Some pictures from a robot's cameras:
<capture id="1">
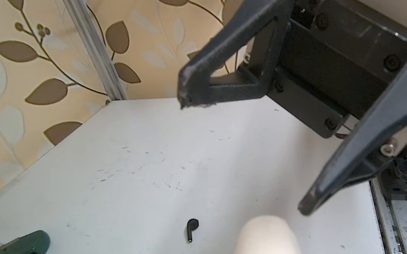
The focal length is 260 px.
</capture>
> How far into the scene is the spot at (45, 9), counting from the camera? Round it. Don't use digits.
seventy-seven centimetres
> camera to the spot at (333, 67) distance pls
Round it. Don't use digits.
thirteen centimetres
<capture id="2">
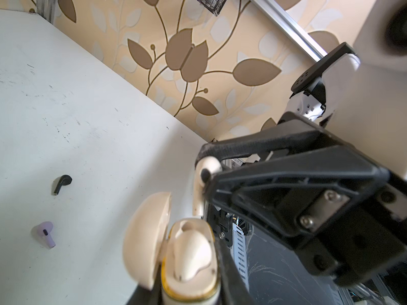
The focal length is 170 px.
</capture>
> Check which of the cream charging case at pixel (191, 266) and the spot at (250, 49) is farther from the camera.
the spot at (250, 49)
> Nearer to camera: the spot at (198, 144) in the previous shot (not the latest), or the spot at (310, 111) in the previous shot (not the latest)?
the spot at (310, 111) in the previous shot (not the latest)
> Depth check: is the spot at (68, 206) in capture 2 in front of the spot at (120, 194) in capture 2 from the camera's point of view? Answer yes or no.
yes
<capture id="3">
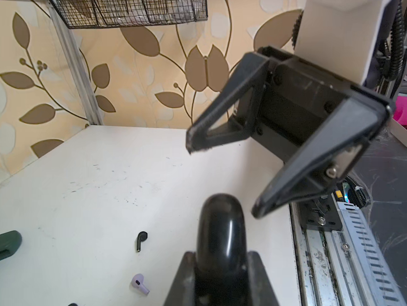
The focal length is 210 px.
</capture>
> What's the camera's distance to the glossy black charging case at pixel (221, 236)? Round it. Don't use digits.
eight centimetres
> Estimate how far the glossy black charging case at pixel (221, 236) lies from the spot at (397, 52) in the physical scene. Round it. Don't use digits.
twenty-three centimetres
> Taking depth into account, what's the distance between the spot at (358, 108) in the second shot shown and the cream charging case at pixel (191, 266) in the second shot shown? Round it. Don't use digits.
thirteen centimetres
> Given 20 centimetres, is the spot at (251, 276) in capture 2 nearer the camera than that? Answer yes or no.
no
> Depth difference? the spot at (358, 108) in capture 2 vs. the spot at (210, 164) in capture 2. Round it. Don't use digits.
two centimetres
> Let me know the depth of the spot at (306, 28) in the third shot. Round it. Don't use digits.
thirteen centimetres
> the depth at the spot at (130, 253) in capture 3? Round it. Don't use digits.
thirty-seven centimetres
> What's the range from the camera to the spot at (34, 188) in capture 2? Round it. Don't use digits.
twenty-three centimetres
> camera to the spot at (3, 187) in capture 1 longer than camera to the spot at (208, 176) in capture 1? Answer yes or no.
yes
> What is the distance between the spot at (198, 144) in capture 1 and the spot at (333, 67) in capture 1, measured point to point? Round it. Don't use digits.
forty-five centimetres
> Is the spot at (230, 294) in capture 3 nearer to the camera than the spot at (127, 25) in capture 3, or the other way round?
the spot at (230, 294) in capture 3
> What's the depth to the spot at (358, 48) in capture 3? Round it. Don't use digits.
eleven centimetres
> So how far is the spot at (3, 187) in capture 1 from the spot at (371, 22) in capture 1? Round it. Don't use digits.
seventy-six centimetres
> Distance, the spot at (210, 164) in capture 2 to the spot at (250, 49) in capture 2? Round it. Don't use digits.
fifty-eight centimetres
